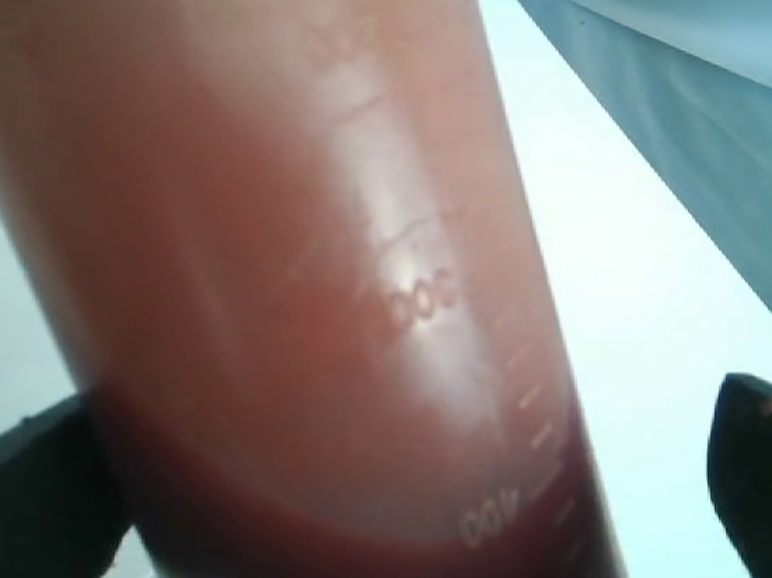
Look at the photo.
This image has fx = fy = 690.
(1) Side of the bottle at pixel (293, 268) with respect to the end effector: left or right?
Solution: The bottle at pixel (293, 268)? left.
